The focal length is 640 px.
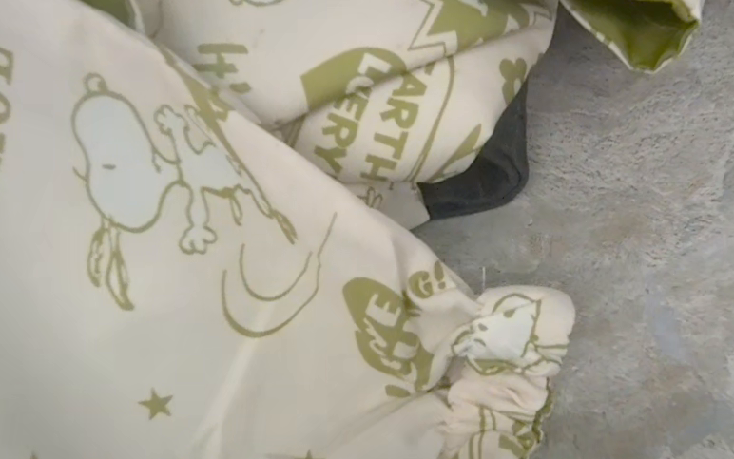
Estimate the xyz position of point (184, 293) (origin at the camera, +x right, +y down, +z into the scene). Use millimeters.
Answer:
(-43, 16, 178)

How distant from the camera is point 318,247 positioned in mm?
163

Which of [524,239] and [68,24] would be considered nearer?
[68,24]

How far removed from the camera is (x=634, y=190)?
0.224 metres

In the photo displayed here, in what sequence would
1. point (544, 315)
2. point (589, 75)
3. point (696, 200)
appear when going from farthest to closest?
point (589, 75)
point (696, 200)
point (544, 315)

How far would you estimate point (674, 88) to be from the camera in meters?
0.249

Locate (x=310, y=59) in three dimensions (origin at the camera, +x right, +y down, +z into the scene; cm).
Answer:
(-1.2, -4.0, 17.4)

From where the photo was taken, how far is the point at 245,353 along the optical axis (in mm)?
181

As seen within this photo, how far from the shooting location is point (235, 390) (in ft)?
0.590

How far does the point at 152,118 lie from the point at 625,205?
151 mm

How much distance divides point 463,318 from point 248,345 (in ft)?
0.190

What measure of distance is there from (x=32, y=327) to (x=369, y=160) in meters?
0.089

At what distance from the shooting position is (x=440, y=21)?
0.177 m

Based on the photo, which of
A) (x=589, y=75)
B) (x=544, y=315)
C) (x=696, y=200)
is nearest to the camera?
(x=544, y=315)

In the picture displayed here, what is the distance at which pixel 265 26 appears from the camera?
175 millimetres

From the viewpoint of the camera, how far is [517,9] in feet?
0.601

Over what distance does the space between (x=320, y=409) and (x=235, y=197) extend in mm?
55

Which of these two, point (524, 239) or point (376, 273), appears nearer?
point (376, 273)

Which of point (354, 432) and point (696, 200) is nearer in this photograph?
point (354, 432)

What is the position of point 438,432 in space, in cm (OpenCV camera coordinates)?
(1.8, 4.8, 15.9)

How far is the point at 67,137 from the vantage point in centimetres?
17.3
